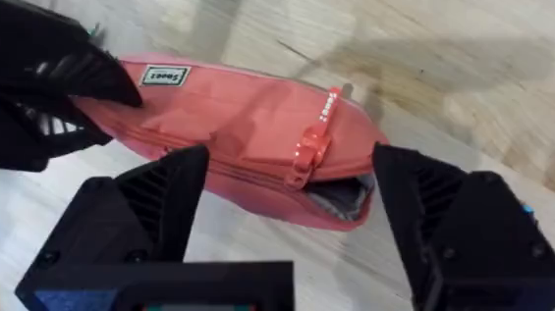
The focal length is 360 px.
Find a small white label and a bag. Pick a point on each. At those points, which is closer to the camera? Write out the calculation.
Small white label: at (160, 75), depth: about 26.2 cm
Bag: at (289, 135), depth: about 23.6 cm
Compare the depths: 23.6 < 26.2
Closer: bag
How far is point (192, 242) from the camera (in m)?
0.330
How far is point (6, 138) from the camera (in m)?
0.191
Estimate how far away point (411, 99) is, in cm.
28.1
